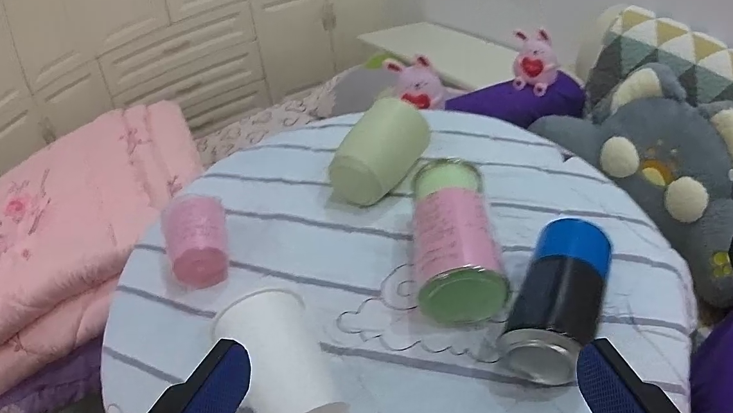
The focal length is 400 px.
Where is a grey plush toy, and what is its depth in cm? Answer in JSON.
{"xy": [685, 160], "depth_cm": 65.5}
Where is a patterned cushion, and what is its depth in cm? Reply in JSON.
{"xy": [681, 53], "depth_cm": 72.6}
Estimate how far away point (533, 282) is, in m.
0.255
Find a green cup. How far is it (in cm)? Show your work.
Location: (388, 137)
Opposite edges: (343, 198), (413, 107)
Span in the image = √((413 - 343)² + (198 - 107)²) = 115 px
True span ≈ 12.0 cm
Depth = focal length · true span / span in the image = 400 · 12.0 / 115 = 41.7 cm
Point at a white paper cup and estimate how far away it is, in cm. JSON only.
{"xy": [292, 395], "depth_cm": 20.0}
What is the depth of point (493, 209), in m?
0.384
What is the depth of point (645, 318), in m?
0.276
